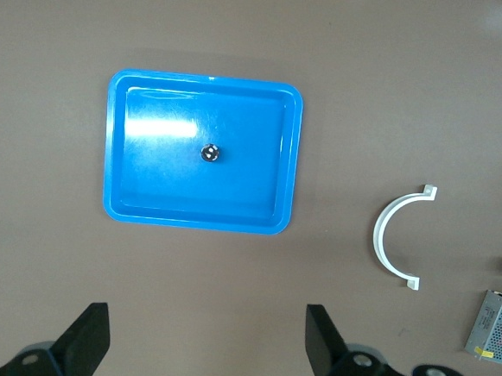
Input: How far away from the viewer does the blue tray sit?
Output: 22.3 in.
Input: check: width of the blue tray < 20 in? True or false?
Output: True.
